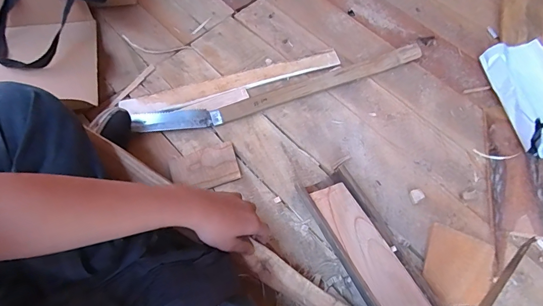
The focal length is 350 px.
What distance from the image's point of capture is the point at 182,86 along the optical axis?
2.296ft

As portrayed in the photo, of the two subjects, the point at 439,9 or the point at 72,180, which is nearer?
the point at 72,180

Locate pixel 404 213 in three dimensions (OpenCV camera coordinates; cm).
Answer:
(22.1, 10.1, 58.6)

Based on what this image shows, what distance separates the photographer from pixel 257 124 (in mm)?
667

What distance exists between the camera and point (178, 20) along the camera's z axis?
0.784 meters

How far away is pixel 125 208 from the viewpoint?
1.213 ft

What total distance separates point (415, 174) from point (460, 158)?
9.1cm

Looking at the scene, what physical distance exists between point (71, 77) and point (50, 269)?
433 mm

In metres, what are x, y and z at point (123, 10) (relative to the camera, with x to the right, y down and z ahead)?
(-0.339, -0.325, 0.808)

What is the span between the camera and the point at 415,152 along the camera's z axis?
637mm

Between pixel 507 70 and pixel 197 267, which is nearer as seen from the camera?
pixel 197 267

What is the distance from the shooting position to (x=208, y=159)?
627 millimetres

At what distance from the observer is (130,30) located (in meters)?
0.791

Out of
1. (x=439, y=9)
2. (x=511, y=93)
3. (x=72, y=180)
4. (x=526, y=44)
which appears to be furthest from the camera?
(x=439, y=9)

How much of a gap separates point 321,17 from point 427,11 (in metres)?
0.231

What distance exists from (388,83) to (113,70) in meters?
0.564

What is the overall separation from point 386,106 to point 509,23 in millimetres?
319

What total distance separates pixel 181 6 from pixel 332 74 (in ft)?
1.255

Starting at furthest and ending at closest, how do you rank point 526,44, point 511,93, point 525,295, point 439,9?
point 439,9
point 526,44
point 511,93
point 525,295

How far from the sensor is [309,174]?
62.2 cm

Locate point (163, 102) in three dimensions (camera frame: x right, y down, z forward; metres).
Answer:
(-0.209, -0.098, 0.680)

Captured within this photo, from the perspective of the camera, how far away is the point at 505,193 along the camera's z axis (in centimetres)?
58.2

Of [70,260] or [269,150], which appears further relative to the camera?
[269,150]
